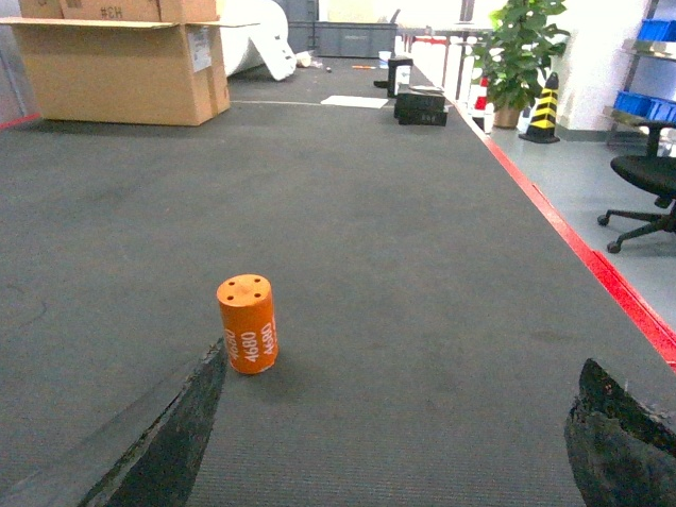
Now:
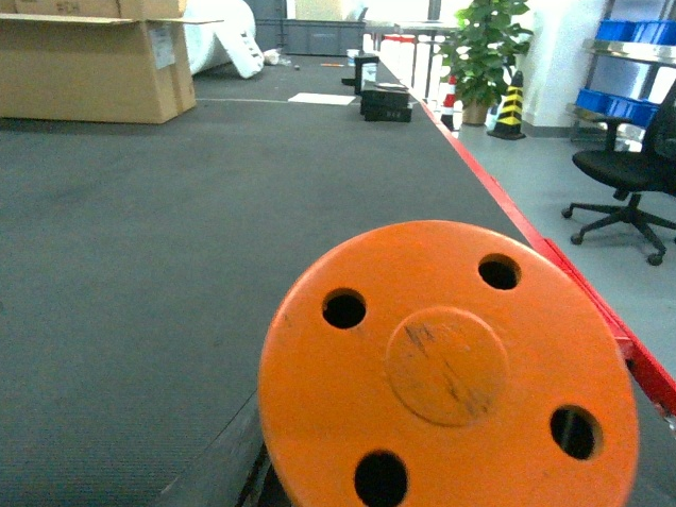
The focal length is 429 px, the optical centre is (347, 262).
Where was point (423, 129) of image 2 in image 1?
[459, 133]
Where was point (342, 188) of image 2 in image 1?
[379, 194]
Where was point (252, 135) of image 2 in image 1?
[286, 138]
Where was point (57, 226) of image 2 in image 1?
[97, 228]
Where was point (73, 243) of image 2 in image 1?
[113, 246]
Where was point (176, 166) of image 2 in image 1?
[212, 168]
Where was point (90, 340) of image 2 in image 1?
[130, 346]
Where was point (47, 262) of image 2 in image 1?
[87, 264]
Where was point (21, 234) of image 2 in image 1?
[63, 235]
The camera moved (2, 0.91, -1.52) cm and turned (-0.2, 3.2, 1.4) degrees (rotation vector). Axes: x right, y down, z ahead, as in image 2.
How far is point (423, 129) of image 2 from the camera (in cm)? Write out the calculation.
Match in image 1: (459, 133)
Lens distortion: small
Corrected for the turn = (459, 133) rotated by (0.2, -3.2, -1.4) degrees = (431, 131)
Disparity in x = 431 - 423 = 8 px, too small to triangulate
Depth by eye: about 118.5 cm
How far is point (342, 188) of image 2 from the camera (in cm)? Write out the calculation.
Match in image 1: (379, 194)
Lens distortion: small
Corrected for the turn = (379, 194) rotated by (0.2, -3.2, -1.4) degrees = (353, 192)
Disparity in x = 353 - 342 = 11 px
Pixels from centre = 353 - 347 = 6 px
Depth = (focal length * move right - pixels from centre * move ahead) / disparity = (429 * 2 - 6 * (-1.52)) / 11 = (858 - (-9.12)) / 11 = 867.12 / 11 = 78.8 cm
